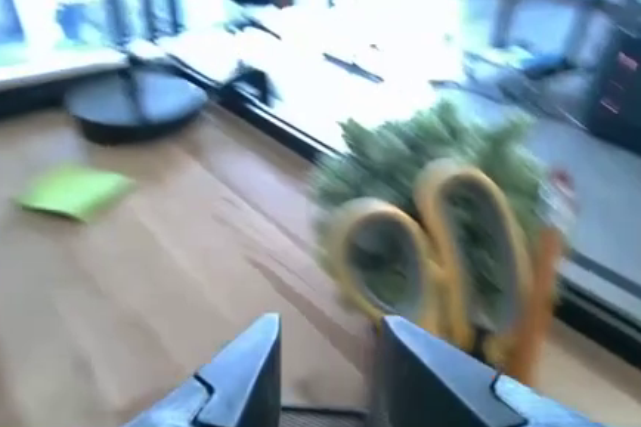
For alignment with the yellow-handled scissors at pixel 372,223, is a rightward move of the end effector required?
yes

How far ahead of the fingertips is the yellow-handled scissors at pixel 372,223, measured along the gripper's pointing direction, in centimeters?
about 8.5 cm

